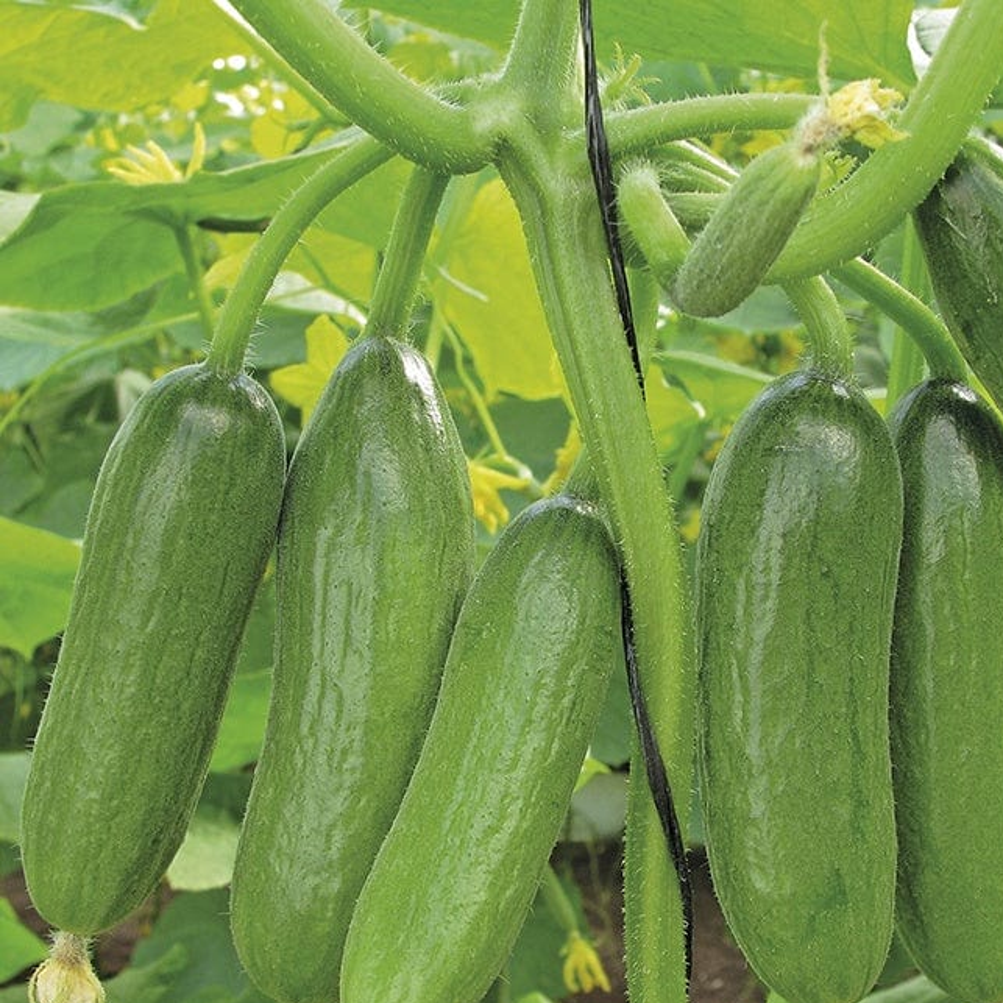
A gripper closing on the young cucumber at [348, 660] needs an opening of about 3 cm.
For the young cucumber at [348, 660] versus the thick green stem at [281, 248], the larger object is the young cucumber.
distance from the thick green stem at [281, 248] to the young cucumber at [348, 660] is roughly 8 cm
